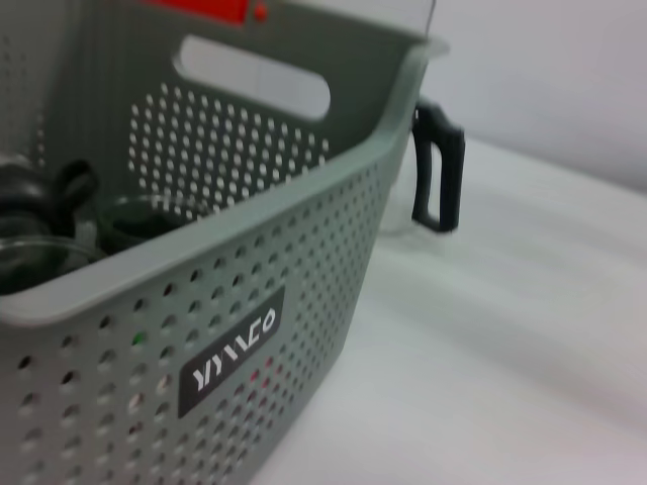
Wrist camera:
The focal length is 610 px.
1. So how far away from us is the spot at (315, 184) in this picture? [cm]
roughly 20.1 centimeters
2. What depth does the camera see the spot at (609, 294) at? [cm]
roughly 53.1 centimeters
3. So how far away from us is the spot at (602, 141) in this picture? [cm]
roughly 83.9 centimeters
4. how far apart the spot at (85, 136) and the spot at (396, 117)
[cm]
roughly 25.1 centimeters
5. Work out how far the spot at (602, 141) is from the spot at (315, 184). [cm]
roughly 75.4 centimeters
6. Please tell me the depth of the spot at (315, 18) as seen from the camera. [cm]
roughly 34.8 centimeters
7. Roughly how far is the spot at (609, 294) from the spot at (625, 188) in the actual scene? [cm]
roughly 35.9 centimeters
